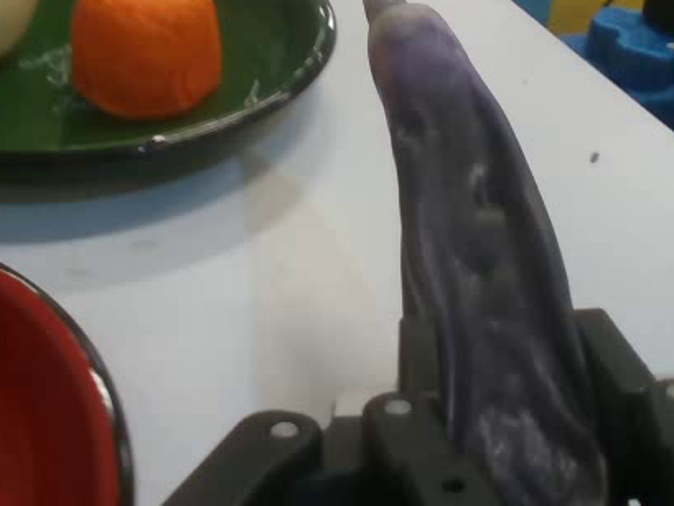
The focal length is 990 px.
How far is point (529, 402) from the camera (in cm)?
16.1
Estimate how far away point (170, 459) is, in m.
0.277
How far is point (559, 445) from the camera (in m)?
0.157
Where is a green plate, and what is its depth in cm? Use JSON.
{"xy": [14, 111], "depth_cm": 41.8}
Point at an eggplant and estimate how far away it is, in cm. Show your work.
Position in the image: (485, 277)
Opposite edges: (405, 272), (554, 238)
Span in pixels = sqrt((554 - 405)^2 + (272 - 238)^2) = 153 px
True span: about 2.7 cm
Depth = focal length * true span / span in pixels = 990 * 2.7 / 153 = 17.5 cm
